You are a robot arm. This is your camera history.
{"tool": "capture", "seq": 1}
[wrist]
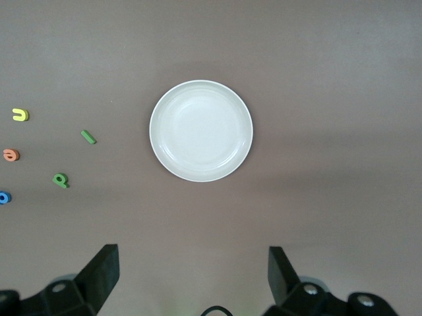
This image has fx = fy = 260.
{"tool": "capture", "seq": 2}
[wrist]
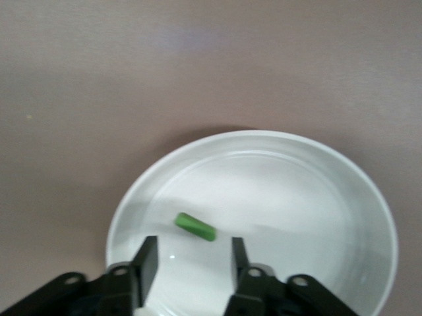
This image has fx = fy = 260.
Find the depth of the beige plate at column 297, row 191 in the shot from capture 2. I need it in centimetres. Depth: 18.3 cm.
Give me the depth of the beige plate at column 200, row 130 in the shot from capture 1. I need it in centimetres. The beige plate at column 200, row 130 in the shot from capture 1 sits about 51.1 cm away.
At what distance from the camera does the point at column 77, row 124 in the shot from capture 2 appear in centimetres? Maybe 17.8 cm.
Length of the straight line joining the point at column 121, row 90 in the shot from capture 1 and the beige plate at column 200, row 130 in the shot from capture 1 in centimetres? Best guess: 17.2 cm.
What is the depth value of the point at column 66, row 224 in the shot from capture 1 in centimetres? Its depth is about 57.1 cm.
